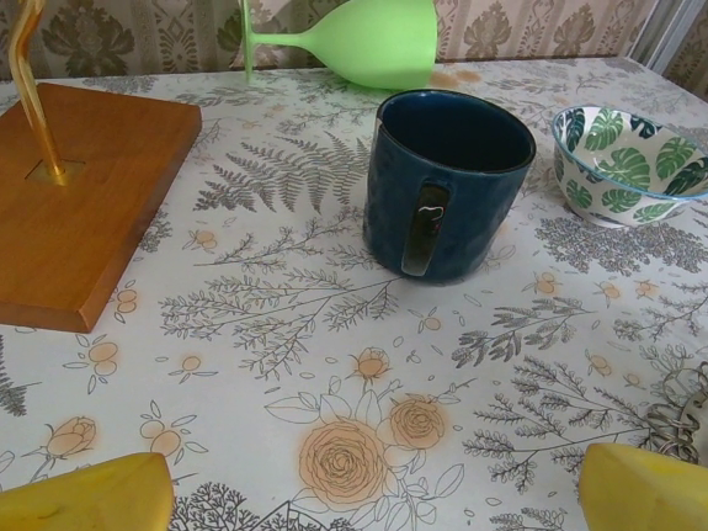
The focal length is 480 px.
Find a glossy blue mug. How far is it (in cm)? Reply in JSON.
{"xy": [448, 185], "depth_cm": 23.6}
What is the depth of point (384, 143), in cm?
25.1
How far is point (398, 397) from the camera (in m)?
0.241
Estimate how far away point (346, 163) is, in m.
0.378
